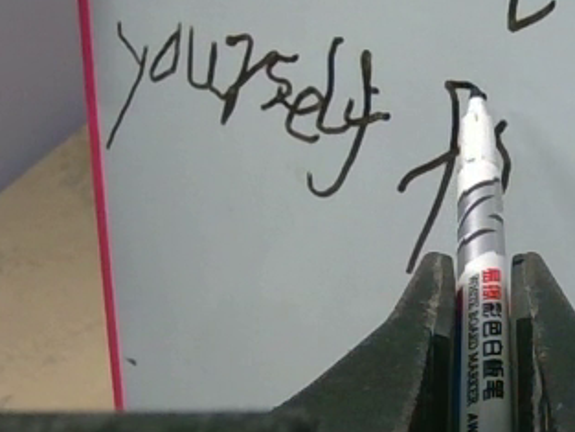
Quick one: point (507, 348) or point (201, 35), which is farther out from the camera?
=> Point (201, 35)
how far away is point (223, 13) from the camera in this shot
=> 0.287 meters
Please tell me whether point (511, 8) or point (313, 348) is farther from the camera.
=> Point (313, 348)
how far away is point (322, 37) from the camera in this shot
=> 0.256 meters
